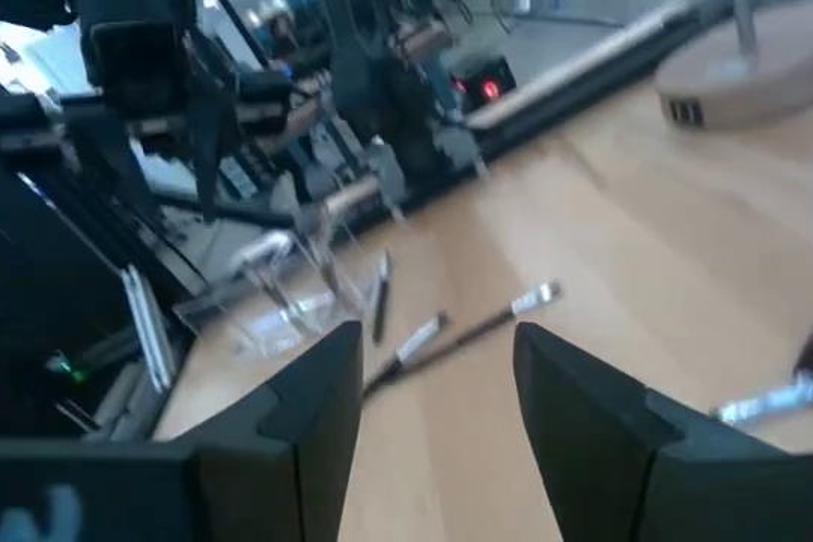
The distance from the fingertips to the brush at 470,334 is 0.250 metres.
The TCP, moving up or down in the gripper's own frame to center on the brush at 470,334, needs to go 0.110 metres down.
